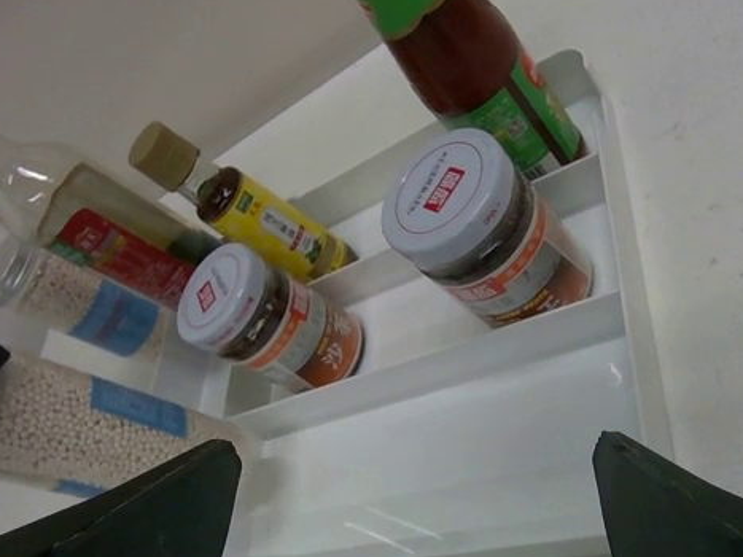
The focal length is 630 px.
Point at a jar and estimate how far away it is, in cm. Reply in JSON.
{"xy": [462, 215], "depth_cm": 24.5}
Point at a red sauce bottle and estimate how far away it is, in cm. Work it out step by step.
Pixel: (455, 45)
Endpoints: (420, 98), (516, 36)
Size in the image = √((516 - 420)² + (98 - 36)²) = 114 px
True size ≈ 5.1 cm
Depth = focal length · true size / size in the image = 630 · 5.1 / 114 = 28.2 cm
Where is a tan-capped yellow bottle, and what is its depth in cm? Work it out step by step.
Pixel: (244, 210)
Endpoints: (136, 139), (333, 270)
Size in the image = √((333 - 136)² + (270 - 139)²) = 237 px
True size ≈ 13.4 cm
Depth = focal length · true size / size in the image = 630 · 13.4 / 237 = 35.6 cm
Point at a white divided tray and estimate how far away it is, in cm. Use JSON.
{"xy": [444, 459], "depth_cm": 32.7}
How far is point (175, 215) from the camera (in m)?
0.433
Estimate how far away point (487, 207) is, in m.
0.243
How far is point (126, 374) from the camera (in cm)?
56.5
